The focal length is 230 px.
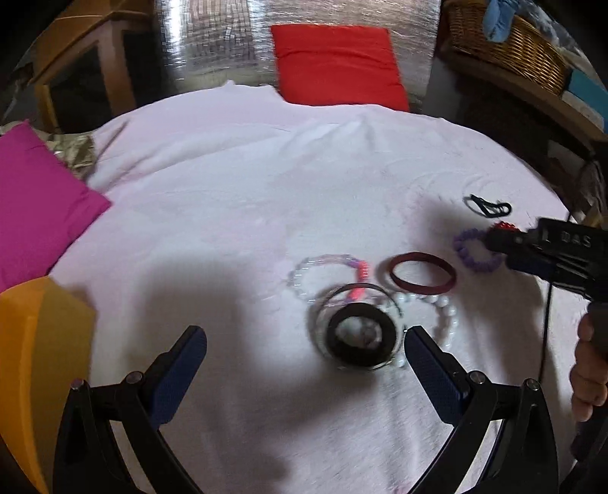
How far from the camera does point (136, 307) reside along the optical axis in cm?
15.3

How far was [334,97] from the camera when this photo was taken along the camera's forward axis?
510mm

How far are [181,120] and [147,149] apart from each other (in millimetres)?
82

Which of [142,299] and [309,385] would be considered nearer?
[309,385]

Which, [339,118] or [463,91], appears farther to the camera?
[463,91]

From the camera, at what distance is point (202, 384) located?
0.123m

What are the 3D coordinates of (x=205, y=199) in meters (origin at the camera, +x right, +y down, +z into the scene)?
(-0.109, -0.068, 0.236)

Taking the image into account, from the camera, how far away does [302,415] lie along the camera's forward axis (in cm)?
11.5

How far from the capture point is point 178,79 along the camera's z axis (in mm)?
561

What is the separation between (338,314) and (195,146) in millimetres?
353

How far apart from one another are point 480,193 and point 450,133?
276mm

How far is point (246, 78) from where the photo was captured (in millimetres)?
628

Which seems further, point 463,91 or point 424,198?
point 463,91

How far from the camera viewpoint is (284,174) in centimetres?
25.6

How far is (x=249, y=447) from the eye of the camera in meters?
0.100

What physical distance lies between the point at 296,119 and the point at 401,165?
22.8 cm

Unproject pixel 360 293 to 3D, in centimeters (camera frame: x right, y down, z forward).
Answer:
(4.1, 2.4, 16.4)

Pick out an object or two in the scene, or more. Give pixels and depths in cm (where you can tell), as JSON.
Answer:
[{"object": "white bead bracelet", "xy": [448, 314]}, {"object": "white-covered bed", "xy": [235, 213], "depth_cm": 21.6}, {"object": "metal bangle", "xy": [317, 314]}]
